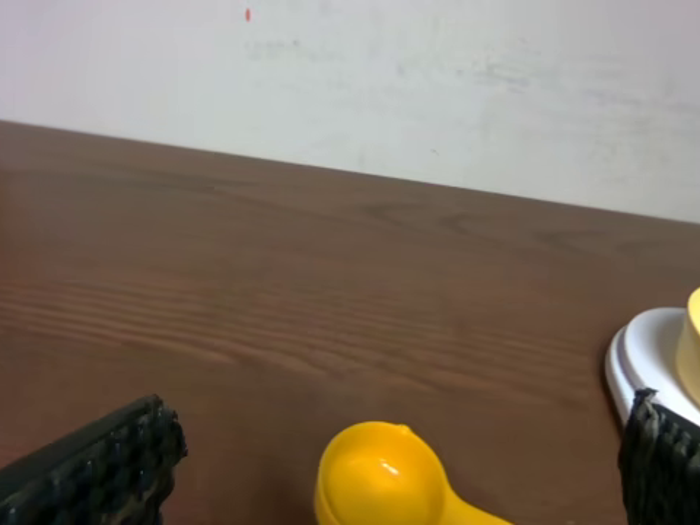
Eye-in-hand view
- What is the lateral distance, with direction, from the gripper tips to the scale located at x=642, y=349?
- right: 0.168m
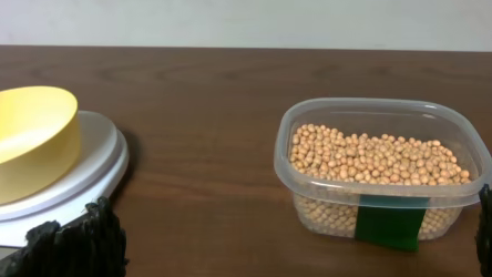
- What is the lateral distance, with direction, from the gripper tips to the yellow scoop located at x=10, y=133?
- left: 0.256m
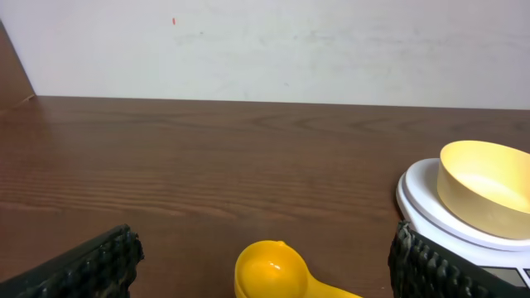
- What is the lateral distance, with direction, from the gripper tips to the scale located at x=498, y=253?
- right: 0.223m
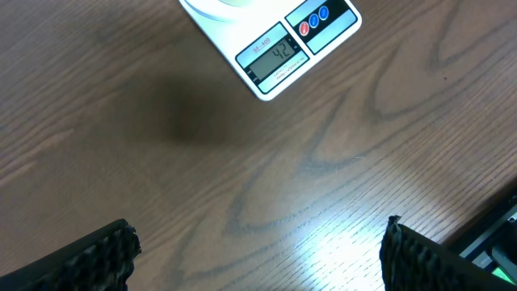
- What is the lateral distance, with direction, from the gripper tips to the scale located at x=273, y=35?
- right: 0.015m
